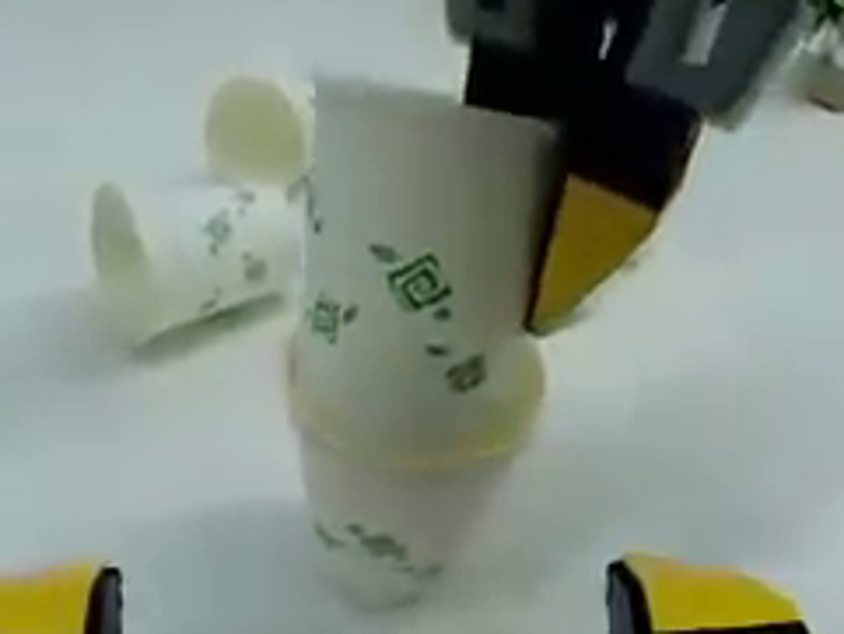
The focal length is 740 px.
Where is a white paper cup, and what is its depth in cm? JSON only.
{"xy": [432, 190], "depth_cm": 15.2}
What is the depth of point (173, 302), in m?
0.313
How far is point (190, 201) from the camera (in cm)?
32.7
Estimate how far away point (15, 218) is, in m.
0.419
